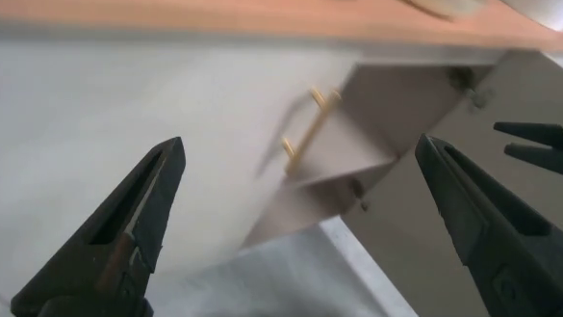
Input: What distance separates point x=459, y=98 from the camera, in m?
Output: 0.632 metres
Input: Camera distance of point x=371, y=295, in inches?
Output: 37.9 inches
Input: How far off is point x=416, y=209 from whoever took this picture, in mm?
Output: 778 millimetres
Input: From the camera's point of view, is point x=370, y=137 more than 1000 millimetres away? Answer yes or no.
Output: no
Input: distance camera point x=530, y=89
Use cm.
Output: 53.0 centimetres
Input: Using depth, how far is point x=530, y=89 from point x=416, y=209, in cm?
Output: 35.9 centimetres
